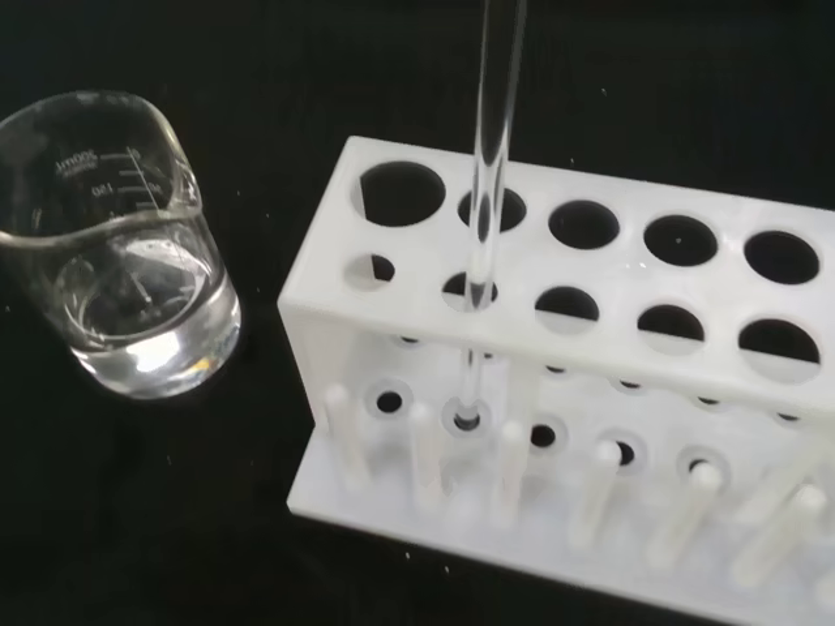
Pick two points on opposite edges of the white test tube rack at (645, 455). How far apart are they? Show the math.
Real size ≈ 13.2 cm
Edge pixels: (539, 573), (600, 176)
Size in the image = sqrt((600 - 539)^2 + (573 - 176)^2) = 402 px
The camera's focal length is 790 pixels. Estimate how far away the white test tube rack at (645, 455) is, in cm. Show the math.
Depth = focal length * real size / size in the image = 790 * 13.2 / 402 = 25.9 cm
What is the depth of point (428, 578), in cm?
27.1
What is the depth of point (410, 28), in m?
0.43
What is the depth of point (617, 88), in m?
0.40
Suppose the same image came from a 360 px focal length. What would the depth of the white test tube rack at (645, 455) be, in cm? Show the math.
Depth = focal length * real size / size in the image = 360 * 13.2 / 402 = 11.8 cm
